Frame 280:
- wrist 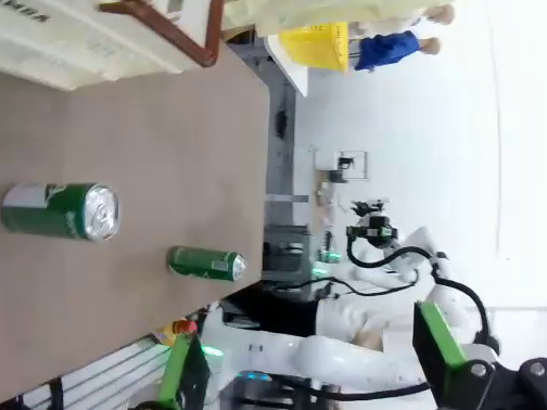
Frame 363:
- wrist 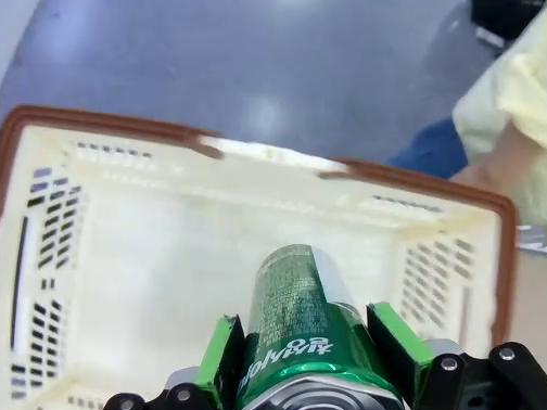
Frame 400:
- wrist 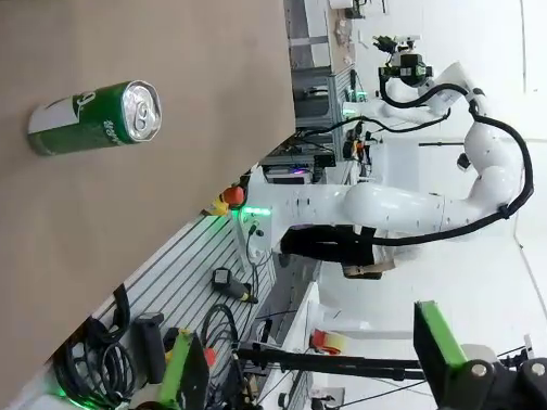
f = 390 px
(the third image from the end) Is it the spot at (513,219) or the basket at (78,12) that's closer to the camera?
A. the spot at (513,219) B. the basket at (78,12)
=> B
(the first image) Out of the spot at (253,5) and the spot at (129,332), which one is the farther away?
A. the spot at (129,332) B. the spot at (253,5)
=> B
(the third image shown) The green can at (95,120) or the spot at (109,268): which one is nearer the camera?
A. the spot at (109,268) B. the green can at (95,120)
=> B
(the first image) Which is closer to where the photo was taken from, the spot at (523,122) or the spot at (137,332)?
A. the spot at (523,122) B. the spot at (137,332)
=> B
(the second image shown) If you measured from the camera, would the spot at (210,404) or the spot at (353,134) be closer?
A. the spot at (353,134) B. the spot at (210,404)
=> B
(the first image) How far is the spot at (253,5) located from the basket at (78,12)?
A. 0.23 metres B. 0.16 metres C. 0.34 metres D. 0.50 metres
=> D
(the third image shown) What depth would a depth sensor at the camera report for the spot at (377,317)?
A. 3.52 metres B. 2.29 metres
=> A
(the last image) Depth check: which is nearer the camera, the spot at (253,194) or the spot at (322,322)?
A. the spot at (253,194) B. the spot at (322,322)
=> A
